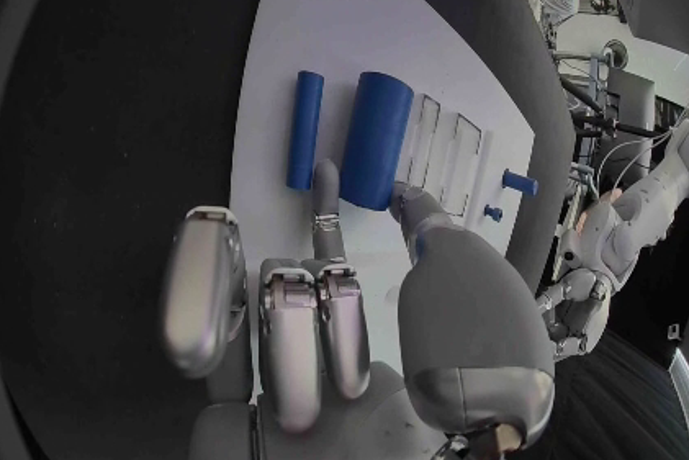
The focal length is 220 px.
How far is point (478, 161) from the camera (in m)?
0.216
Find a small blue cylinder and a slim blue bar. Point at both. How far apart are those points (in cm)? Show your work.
Small blue cylinder: at (382, 110), depth ≈ 11.0 cm
Slim blue bar: at (529, 187), depth ≈ 21.6 cm
Difference across the image ≈ 18.0 cm
Depth difference = 21.6 − 11.0 = 10.6 cm
Distance = √(difference across the image² + depth difference²) = √(18.0² + 10.6²) = 20.9 cm
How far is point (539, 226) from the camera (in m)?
0.430
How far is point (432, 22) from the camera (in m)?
0.143
